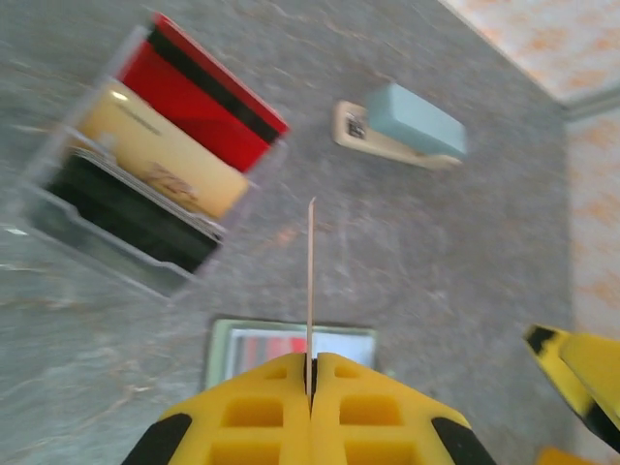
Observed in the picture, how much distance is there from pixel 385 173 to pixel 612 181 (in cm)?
52.5

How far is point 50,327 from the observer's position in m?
0.214

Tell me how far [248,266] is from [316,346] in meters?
0.088

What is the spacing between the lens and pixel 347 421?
0.232ft

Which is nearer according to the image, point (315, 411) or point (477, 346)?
point (315, 411)

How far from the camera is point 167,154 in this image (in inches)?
8.47

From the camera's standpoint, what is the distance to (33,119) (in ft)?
0.720

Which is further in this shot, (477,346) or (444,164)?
(477,346)

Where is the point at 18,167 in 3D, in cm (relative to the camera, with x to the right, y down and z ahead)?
(-16.2, -3.7, 21.3)

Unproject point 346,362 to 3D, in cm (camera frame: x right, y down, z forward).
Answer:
(0.9, 2.9, 8.6)

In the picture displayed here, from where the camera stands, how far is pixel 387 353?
1.197 feet

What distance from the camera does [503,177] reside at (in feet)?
1.735

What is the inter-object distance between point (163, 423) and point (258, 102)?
193 mm

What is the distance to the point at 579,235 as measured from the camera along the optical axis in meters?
0.671

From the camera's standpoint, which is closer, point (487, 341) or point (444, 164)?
point (444, 164)

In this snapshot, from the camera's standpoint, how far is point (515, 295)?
514 millimetres

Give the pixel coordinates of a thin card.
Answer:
(310,281)

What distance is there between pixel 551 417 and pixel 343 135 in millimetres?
510
